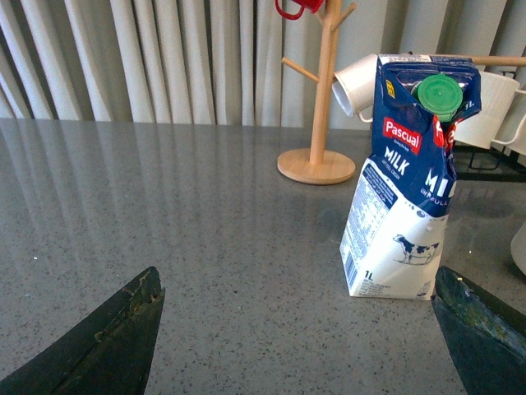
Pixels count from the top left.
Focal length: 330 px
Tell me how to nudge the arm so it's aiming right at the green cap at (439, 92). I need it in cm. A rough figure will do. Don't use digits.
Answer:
Right eleven centimetres and up two centimetres
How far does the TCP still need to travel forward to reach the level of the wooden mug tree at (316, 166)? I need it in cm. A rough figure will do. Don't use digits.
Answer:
Forty-one centimetres
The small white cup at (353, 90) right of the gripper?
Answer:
Yes
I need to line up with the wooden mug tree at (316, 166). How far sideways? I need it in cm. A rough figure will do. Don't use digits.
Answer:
Right eight centimetres
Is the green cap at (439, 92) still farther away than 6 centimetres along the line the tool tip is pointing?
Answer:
Yes
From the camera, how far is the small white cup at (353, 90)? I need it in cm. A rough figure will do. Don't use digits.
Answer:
Forty-five centimetres
